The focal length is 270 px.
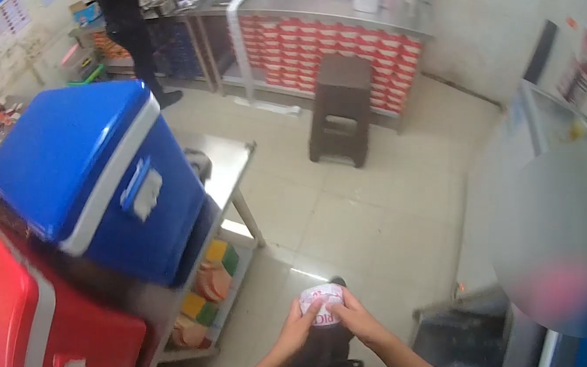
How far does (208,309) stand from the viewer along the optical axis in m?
1.019

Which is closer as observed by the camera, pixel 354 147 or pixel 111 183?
pixel 111 183

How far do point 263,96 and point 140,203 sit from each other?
5.459ft

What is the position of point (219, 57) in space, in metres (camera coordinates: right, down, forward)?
(-0.552, -0.951, 1.822)

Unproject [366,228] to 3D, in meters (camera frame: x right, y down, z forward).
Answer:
(0.410, 0.254, 1.469)

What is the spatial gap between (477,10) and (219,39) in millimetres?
1813

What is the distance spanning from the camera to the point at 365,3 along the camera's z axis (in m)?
1.135

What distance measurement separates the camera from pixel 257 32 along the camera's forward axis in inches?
62.88

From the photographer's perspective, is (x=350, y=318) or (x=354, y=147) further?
(x=354, y=147)

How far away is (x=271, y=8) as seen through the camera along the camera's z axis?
1367mm

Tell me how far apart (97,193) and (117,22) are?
5.905 ft

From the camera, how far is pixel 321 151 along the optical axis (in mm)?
1607

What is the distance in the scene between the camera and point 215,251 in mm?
1038

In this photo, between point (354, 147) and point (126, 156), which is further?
point (354, 147)

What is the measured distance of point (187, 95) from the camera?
212.9cm

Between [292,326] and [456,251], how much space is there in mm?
1306

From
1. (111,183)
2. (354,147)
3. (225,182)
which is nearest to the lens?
(111,183)

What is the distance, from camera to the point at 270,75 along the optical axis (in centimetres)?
179.8

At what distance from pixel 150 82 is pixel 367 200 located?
1.944 m

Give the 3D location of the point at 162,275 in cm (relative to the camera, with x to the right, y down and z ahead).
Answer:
(-29.7, 21.8, 54.6)

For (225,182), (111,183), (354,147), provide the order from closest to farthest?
(111,183) → (225,182) → (354,147)

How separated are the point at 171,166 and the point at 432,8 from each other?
1660 mm

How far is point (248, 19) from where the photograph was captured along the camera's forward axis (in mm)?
1562
